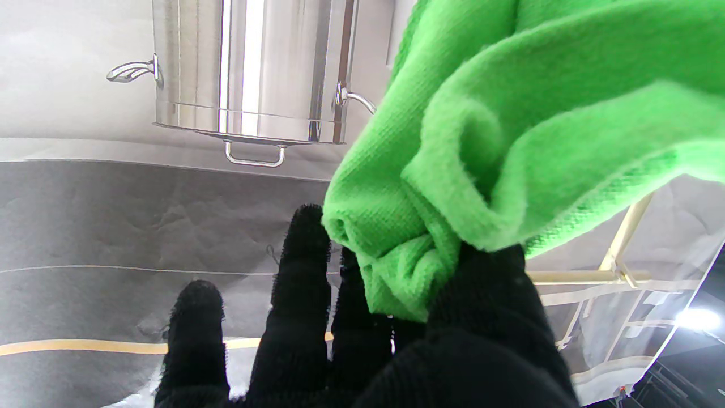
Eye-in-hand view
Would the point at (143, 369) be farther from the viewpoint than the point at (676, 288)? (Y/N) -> N
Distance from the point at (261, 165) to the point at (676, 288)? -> About 1323 mm
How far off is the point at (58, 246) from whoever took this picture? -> About 450 mm
